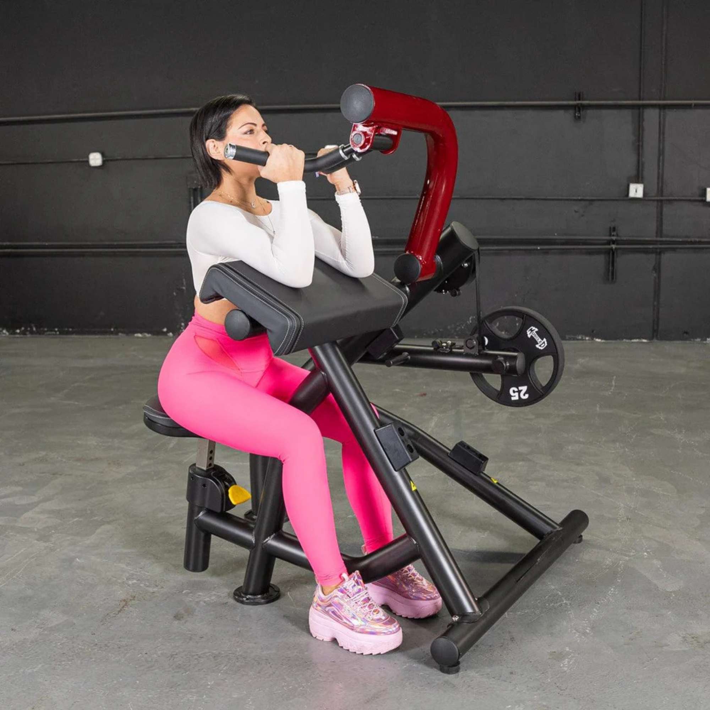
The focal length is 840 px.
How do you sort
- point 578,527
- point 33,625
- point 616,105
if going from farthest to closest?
point 616,105 → point 578,527 → point 33,625

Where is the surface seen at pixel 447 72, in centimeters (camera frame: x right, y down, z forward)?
(63, -193, 576)

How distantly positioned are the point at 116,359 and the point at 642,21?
409 cm

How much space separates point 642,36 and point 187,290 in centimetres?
360

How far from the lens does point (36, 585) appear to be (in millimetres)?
2270

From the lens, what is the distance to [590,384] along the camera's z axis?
177 inches

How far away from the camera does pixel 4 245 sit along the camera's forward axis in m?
6.47

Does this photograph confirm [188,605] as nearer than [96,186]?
Yes

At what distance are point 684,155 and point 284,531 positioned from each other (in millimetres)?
4429

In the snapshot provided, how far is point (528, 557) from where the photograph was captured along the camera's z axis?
7.07 ft

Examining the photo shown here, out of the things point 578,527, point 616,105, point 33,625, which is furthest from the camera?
point 616,105

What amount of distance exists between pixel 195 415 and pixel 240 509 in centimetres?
98

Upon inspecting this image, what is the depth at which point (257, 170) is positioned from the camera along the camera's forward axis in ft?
6.66

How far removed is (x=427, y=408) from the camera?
4098 millimetres

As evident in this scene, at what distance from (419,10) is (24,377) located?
350cm

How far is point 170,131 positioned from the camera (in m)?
6.14

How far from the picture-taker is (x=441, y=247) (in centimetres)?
224

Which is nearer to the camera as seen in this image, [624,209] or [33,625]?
[33,625]

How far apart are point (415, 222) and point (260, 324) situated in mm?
600

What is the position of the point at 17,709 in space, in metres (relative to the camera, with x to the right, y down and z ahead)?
(-0.68, 0.71, 1.69)

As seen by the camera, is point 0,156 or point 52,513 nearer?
point 52,513

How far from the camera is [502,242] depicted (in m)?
5.88

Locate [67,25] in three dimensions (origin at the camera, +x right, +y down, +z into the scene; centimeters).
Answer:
(-210, -241, 617)
